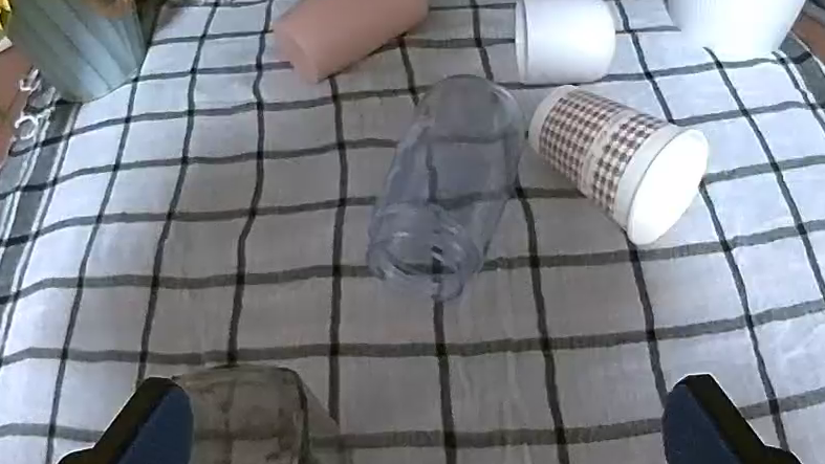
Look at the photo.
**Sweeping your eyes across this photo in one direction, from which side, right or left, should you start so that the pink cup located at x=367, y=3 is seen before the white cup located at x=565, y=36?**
left

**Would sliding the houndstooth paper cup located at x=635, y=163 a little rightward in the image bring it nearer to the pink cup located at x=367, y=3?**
no

